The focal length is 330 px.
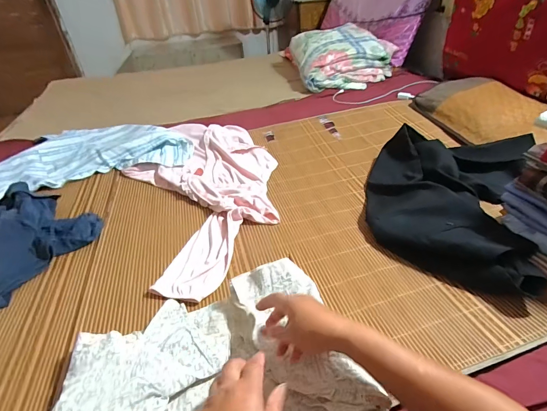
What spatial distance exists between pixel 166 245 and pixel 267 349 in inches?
14.35

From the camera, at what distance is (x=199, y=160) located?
1.047 meters

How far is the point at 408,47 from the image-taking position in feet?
5.206

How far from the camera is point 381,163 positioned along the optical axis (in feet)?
3.043

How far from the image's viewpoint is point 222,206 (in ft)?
2.584

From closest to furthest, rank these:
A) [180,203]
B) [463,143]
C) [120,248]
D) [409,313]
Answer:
[409,313], [120,248], [180,203], [463,143]

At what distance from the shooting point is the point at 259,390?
1.228 feet

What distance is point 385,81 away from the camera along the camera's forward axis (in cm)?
151.4

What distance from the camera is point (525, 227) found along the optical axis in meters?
0.592

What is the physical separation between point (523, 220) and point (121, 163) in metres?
1.025

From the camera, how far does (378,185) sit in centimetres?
82.6

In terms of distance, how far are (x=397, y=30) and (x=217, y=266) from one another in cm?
150.0

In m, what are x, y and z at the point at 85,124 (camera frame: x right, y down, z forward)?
(-0.776, -0.335, 1.435)

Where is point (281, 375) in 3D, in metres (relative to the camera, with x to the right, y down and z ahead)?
(0.012, 0.238, 0.465)

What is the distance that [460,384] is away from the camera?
1.064 ft

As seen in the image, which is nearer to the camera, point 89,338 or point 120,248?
point 89,338

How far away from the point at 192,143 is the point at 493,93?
1029mm

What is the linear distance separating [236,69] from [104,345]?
63.26 inches

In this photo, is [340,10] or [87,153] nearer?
[87,153]

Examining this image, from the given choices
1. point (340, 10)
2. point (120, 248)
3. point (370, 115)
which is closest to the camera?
point (120, 248)

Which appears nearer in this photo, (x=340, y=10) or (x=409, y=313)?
(x=409, y=313)

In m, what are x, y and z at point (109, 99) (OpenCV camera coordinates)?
(-0.702, -0.459, 1.483)

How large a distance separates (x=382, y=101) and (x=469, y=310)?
1.011 metres
